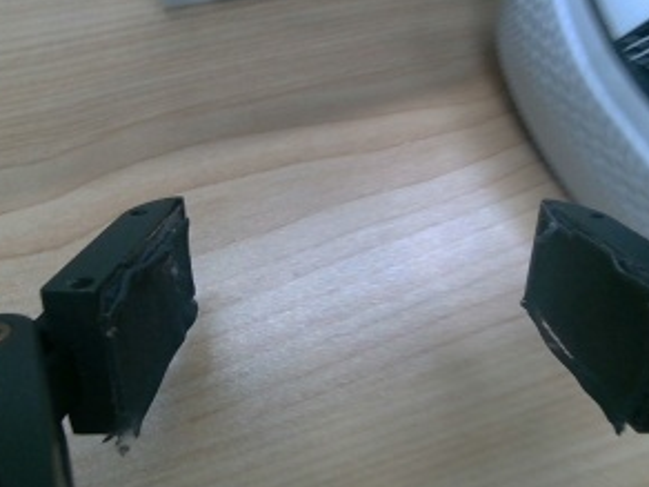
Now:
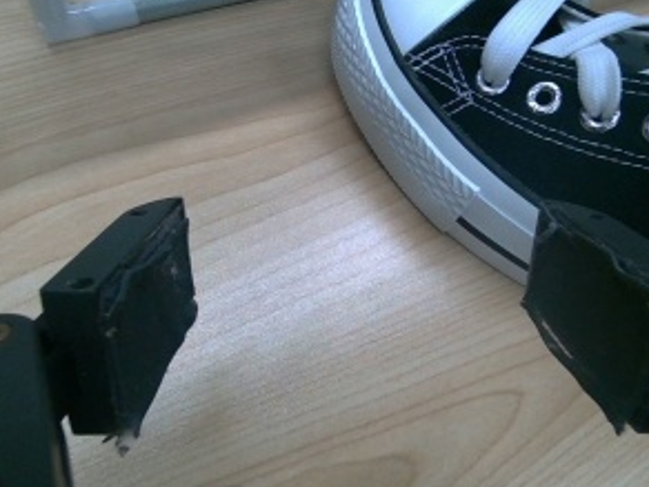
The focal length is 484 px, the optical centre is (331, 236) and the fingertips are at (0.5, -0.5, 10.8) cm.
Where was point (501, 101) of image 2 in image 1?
out of view
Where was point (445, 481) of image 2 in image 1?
out of view
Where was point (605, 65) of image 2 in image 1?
out of view
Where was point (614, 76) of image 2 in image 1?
out of view
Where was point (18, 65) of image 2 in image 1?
[132, 30]
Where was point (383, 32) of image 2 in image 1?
[593, 8]
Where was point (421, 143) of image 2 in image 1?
[632, 154]
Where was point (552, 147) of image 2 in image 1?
out of view
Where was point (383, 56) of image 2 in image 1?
[590, 40]
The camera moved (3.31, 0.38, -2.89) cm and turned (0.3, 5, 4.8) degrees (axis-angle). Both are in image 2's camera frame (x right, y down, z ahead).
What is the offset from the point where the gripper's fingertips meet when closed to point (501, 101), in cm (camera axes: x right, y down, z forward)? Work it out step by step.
In image 1: out of view, so can't triangulate
Estimated depth ≈ 14.5 cm
Right of the camera = (x − centre x) × depth / focal length = (501 − 331) × 14.5 / 484 = 5.1 cm
Down from the camera = (y − centre y) × depth / focal length = (101 − 236) × 14.5 / 484 = -4.0 cm
Offset = (right, down, depth) − fingertips = (5.1, -4.0, 14.5) − (0.5, -0.5, 10.8) = (4.6, -3.5, 3.7) cm
If I closed now, would that point be between the fingertips? no
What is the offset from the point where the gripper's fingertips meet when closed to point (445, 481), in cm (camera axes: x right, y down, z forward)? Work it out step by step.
In image 1: out of view, so can't triangulate
Estimated depth ≈ 13.2 cm
Right of the camera = (x − centre x) × depth / focal length = (445 − 331) × 13.2 / 484 = 3.1 cm
Down from the camera = (y − centre y) × depth / focal length = (481 − 236) × 13.2 / 484 = 6.7 cm
Offset = (right, down, depth) − fingertips = (3.1, 6.7, 13.2) − (0.5, -0.5, 10.8) = (2.6, 7.2, 2.4) cm
If I closed now, would that point be between the fingertips? no
